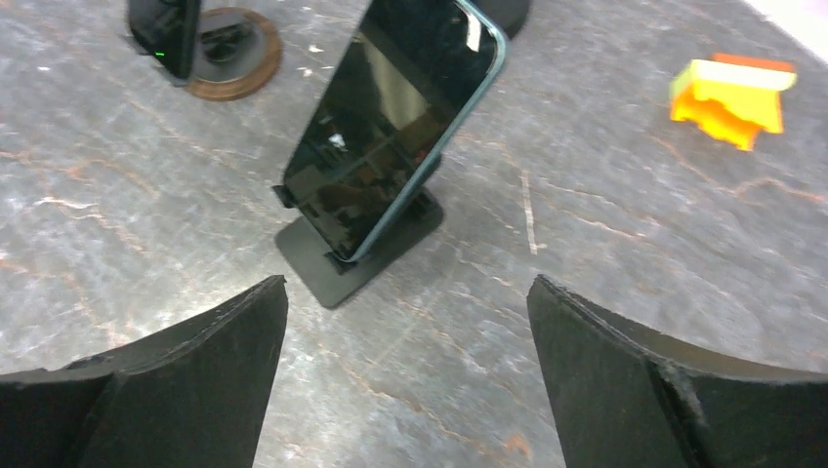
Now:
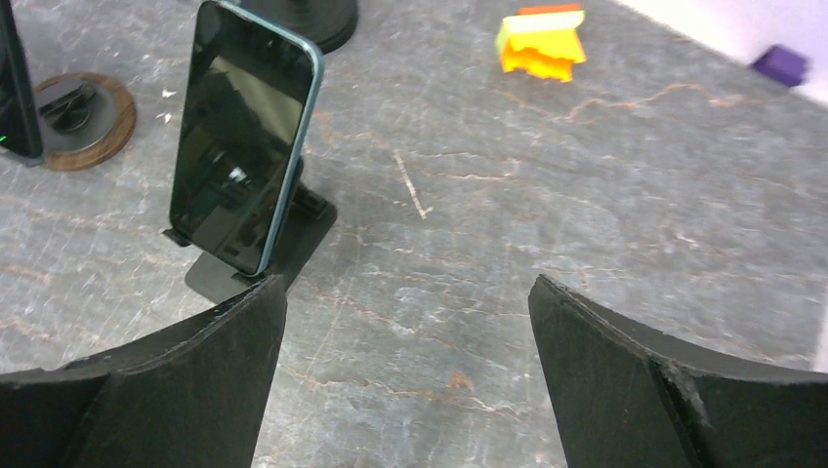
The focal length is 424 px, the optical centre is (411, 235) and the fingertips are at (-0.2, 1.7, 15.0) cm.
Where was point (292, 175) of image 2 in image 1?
[426, 170]
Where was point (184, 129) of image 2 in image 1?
[325, 89]
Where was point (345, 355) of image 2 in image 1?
[406, 371]
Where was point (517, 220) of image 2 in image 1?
[637, 289]
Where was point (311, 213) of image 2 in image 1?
[419, 210]
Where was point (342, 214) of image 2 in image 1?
[448, 221]
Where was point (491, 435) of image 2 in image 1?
out of view
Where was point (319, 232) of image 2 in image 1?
[419, 233]
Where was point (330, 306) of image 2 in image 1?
[407, 314]
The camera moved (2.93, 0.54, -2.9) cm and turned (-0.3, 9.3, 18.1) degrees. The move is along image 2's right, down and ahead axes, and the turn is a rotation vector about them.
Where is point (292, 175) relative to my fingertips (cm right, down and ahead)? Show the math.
Same point in image 1: (426, 170)
Lens distortion: small
With the camera's turn undone = (426, 170) rotated by (0.3, -9.3, -18.1) degrees = (336, 176)
Parallax in x = 336 − 292 = 44 px
Pixels from centre = 336 − 411 = -75 px
Depth = (focal length × move right − pixels from centre × move ahead) / parallax = (424 × 2.93 − (-75) × (-2.9)) / 44 = (1242.32 − 217.5) / 44 = 1024.82 / 44 = 23.3 cm
Right of the camera = (x − centre x) × depth / focal length = (292 − 411) × 23.3 / 424 = -6.5 cm
Down from the camera = (y − centre y) × depth / focal length = (175 − 235) × 23.3 / 424 = -3.3 cm
From the fingertips = (right, down, depth) − fingertips = (-6.5, -3.3, 23.3) − (-0.2, 1.7, 15.0) = (-6.3, -5.0, 8.3) cm
Between the fingers? no
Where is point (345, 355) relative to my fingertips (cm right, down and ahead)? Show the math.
Same point in image 1: (406, 371)
Lens distortion: small
With the camera's turn undone = (406, 371) rotated by (0.3, -9.3, -18.1) degrees = (380, 375)
Parallax in x = 380 − 345 = 35 px
Pixels from centre = 380 − 411 = -31 px
Depth = (focal length × move right − pixels from centre × move ahead) / parallax = (424 × 2.93 − (-31) × (-2.9)) / 35 = (1242.32 − 89.9) / 35 = 1152.42 / 35 = 32.9 cm
Right of the camera = (x − centre x) × depth / focal length = (345 − 411) × 32.9 / 424 = -5.1 cm
Down from the camera = (y − centre y) × depth / focal length = (355 − 235) × 32.9 / 424 = 9.3 cm
From the fingertips = (right, down, depth) − fingertips = (-5.1, 9.3, 32.9) − (-0.2, 1.7, 15.0) = (-4.9, 7.6, 17.9) cm
Between the fingers? no
